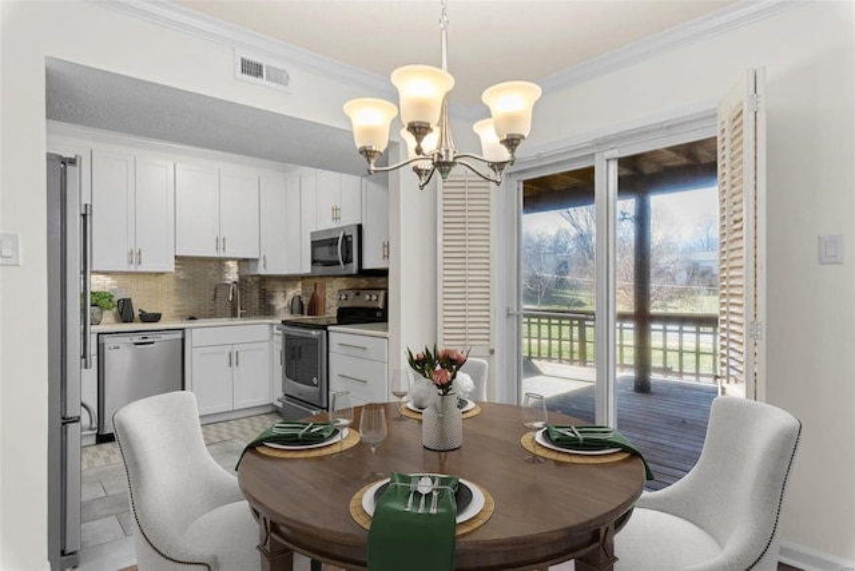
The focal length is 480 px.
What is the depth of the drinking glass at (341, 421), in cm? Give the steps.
Edge pixels: (344, 390), (344, 448)
Real size ≈ 19.7 cm
Apparent size = 448 - 390 = 58 px
Distance = focal length × real size / apparent size = 480 × 19.7 / 58 = 163.0 cm
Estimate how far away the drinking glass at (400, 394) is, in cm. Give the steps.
Edge pixels: (400, 368), (398, 415)
Real size ≈ 18.6 cm
Apparent size = √((400 - 398)² + (415 - 368)²) = 47 px
Distance = focal length × real size / apparent size = 480 × 18.6 / 47 = 190.0 cm
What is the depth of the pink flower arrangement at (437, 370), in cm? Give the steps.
Edge pixels: (406, 355), (468, 355)
Real size ≈ 19.7 cm
Apparent size = 468 - 406 = 62 px
Distance = focal length × real size / apparent size = 480 × 19.7 / 62 = 152.5 cm
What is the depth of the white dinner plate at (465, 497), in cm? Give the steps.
Edge pixels: (361, 499), (485, 500)
Real size ≈ 28.9 cm
Apparent size = √((485 - 361)² + (500 - 499)²) = 124 px
Distance = focal length × real size / apparent size = 480 × 28.9 / 124 = 111.9 cm
